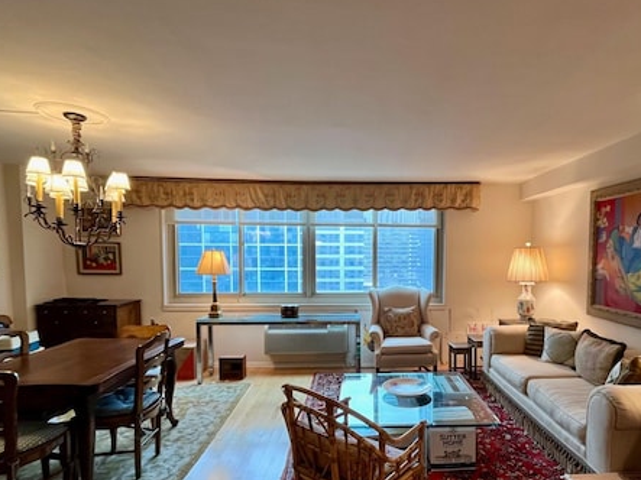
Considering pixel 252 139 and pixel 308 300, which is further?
pixel 308 300

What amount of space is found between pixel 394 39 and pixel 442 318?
3942 mm

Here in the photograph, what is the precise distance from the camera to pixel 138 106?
8.93 ft

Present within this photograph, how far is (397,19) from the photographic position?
1609mm

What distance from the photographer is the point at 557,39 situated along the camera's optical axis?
1.64 metres

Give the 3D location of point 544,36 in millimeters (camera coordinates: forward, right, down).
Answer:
(1631, 925, -824)

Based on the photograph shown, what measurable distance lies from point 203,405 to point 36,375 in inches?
64.8

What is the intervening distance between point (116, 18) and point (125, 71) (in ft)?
1.69

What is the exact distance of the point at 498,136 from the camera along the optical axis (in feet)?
9.91

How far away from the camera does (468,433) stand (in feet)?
8.00

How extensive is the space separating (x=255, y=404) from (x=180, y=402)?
0.73 meters

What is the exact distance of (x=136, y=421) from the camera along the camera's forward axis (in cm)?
259

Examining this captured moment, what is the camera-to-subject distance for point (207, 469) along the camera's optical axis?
2678 millimetres

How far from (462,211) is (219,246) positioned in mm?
3142

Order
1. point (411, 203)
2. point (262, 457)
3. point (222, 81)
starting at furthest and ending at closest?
1. point (411, 203)
2. point (262, 457)
3. point (222, 81)

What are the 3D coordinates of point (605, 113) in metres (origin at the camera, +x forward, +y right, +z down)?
(2.42, 1.81, -0.80)

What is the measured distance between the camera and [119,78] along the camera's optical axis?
91.4 inches

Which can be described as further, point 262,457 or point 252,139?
point 252,139

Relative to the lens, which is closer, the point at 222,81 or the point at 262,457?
the point at 222,81

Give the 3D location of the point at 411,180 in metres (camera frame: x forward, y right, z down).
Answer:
(4.84, 1.12, -0.70)

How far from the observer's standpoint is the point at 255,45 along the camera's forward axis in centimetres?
188

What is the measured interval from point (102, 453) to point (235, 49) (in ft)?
9.03

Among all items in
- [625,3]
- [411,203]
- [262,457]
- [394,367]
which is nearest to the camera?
[625,3]
